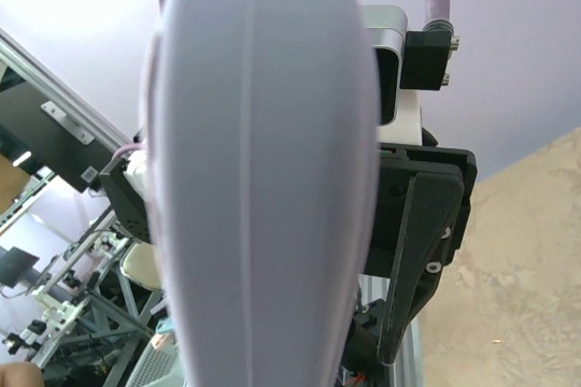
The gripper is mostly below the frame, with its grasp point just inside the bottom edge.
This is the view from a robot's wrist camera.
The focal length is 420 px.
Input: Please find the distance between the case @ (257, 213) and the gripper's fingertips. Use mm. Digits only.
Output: 62
